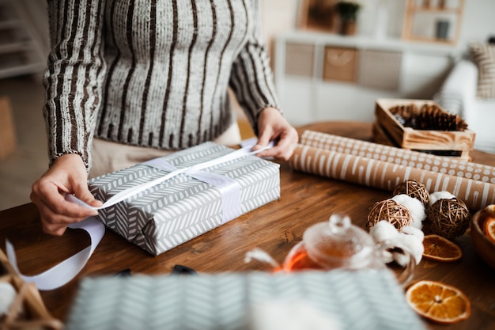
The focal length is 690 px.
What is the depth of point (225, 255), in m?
0.843
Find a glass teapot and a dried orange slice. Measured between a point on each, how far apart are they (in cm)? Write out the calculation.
Glass teapot: pixel (341, 249), depth ≈ 73.3 cm
Dried orange slice: pixel (438, 301), depth ≈ 75.8 cm
Gap in the image plane ≈ 12.6 cm
Depth gap = 75.8 − 73.3 = 2.5 cm
Distance = √(gap in the image plane² + depth gap²) = √(12.6² + 2.5²) = 12.8 cm
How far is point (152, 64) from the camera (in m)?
1.090
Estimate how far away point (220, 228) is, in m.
0.905
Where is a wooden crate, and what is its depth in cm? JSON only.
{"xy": [419, 136], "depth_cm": 111.5}
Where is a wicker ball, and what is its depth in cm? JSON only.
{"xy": [389, 214], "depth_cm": 86.6}
